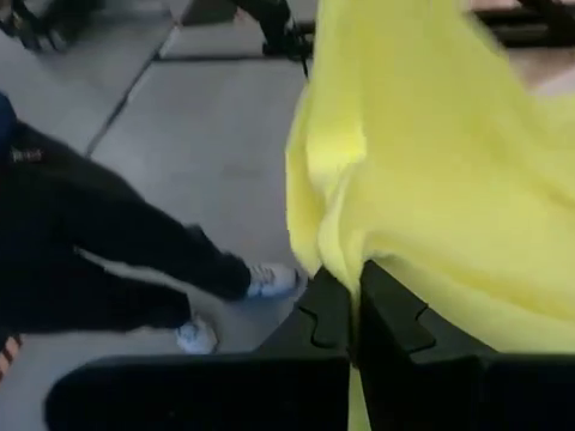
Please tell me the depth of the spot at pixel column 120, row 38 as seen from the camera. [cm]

roughly 270.4 cm

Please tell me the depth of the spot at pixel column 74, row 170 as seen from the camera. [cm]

roughly 74.1 cm

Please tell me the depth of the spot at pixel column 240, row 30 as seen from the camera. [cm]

roughly 227.5 cm

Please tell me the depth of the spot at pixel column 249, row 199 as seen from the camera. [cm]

roughly 163.1 cm

